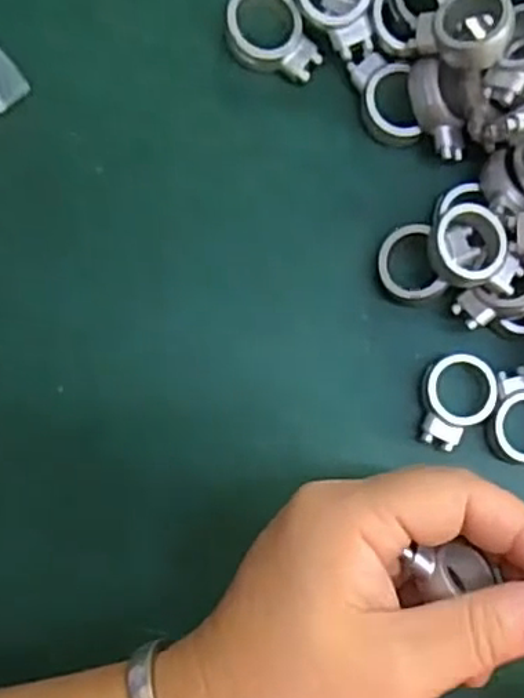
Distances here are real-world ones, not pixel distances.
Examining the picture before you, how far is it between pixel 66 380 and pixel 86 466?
0.097 feet

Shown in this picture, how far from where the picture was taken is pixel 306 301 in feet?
0.972

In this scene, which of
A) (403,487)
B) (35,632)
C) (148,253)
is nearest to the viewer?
(403,487)

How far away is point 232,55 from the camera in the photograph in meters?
0.306

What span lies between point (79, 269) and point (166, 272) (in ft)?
0.093

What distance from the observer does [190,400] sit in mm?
285

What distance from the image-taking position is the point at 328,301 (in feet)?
0.975

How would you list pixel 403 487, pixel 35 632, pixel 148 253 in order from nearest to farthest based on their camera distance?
pixel 403 487 → pixel 35 632 → pixel 148 253

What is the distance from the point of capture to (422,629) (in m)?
0.194

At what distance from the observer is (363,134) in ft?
1.006

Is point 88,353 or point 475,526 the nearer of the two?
point 475,526

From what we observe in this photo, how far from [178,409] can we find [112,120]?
0.099 metres

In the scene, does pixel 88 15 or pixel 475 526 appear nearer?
pixel 475 526

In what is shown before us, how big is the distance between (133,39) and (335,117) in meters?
0.072

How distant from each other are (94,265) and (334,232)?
3.28 inches

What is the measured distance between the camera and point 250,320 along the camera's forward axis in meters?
0.293

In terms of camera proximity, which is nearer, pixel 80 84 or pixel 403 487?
pixel 403 487

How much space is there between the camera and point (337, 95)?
1.006 ft

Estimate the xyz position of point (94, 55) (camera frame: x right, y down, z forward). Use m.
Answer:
(-0.054, -0.095, 0.304)

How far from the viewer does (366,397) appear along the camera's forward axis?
0.290m

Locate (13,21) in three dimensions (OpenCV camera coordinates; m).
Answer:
(-0.079, -0.103, 0.302)

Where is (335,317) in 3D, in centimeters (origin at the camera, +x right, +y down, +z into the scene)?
(2.7, -1.0, 29.6)

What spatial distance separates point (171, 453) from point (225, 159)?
10.3 centimetres
